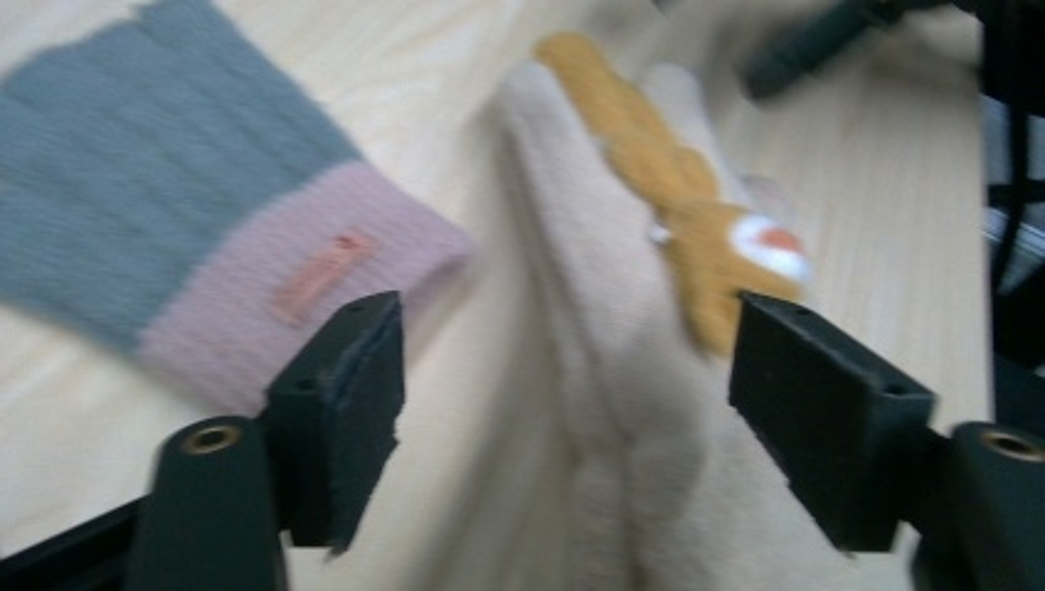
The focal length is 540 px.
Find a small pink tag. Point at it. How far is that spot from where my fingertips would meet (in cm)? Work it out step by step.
Where the fingertips would meet: pixel (568, 331), depth ≈ 11.4 cm
Small pink tag: pixel (324, 269), depth ≈ 14.2 cm
Forward = object depth − fingertip depth = 14.2 − 11.4 = 2.8 cm
Right of the fingertips ≈ -6.3 cm
Down from the fingertips ≈ -1.4 cm
Total distance = √(forward² + right² + down²) = √(2.8² + (-6.3)² + (-1.4)²) = 7.0 cm
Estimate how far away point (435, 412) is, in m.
0.15
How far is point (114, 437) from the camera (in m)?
0.13
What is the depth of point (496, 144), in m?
0.20
